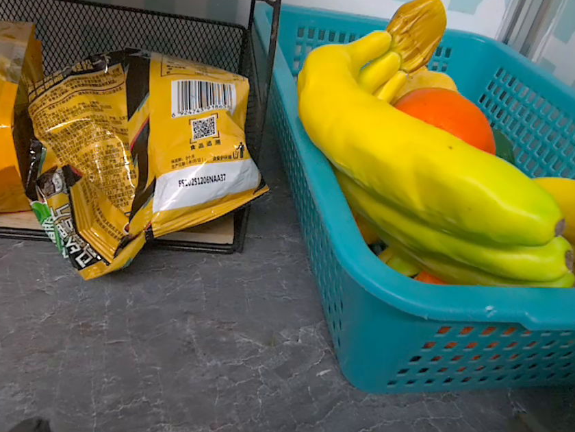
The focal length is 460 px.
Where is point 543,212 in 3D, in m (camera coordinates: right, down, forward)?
(0.084, -0.002, 0.154)

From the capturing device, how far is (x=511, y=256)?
173mm

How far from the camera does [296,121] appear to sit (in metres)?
0.24

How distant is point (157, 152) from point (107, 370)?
107 mm

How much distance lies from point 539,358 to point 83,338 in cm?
23.1

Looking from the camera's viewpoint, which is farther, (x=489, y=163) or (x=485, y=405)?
(x=485, y=405)

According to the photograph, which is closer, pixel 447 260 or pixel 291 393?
pixel 447 260

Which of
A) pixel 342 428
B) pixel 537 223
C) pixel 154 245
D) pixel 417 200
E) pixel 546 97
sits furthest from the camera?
pixel 546 97

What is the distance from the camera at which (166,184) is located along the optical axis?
239 millimetres

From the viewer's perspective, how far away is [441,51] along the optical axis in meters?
0.47

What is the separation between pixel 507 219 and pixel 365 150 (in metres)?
0.06

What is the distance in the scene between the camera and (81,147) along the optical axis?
266 mm

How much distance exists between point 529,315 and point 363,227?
0.270 feet

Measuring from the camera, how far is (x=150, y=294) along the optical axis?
0.894 feet

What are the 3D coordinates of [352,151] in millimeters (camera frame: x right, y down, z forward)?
(27, -26, 190)

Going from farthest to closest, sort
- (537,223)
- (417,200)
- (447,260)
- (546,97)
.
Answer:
(546,97), (447,260), (417,200), (537,223)

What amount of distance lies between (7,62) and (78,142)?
0.232 feet

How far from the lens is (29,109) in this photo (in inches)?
10.67

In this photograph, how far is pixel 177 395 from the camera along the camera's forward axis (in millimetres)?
230

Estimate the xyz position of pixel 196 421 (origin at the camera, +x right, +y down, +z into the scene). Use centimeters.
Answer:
(-4.3, 9.0, 22.3)

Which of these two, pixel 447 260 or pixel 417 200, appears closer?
pixel 417 200

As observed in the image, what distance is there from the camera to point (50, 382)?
0.22 metres

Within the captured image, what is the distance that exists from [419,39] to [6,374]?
0.919 feet
